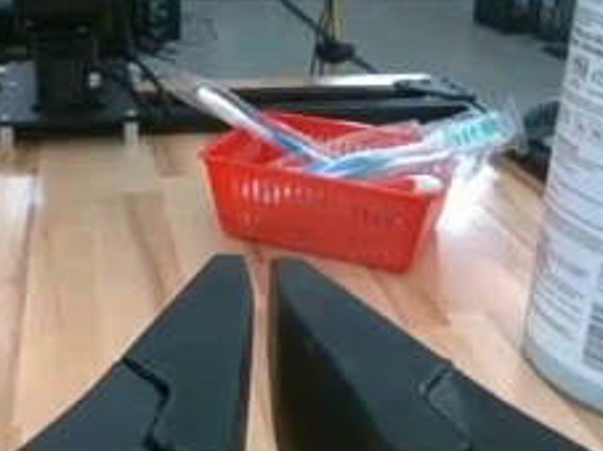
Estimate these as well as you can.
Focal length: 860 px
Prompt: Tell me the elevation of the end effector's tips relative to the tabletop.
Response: The drop is 7.8 in.

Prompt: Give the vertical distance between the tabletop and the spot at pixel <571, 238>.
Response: It's 3.1 in up.

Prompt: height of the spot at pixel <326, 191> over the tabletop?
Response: Its height is 1.8 in.

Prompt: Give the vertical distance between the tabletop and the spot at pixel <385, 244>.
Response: Its height is 0.7 in.

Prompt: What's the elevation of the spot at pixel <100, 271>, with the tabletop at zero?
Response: Its height is 0.0 in.

